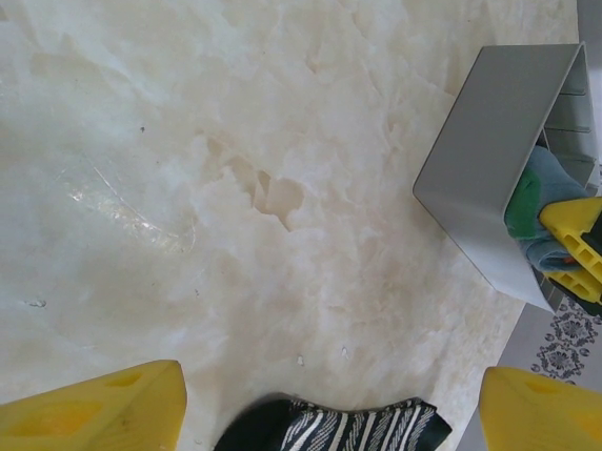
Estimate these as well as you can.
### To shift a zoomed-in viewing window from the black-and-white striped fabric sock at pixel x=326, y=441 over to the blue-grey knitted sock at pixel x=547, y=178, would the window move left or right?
right

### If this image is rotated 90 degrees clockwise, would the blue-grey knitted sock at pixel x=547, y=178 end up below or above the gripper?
below

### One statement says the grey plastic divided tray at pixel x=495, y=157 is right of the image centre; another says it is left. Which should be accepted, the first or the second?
the first

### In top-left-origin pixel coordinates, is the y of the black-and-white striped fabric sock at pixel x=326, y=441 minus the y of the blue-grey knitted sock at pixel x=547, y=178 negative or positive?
positive

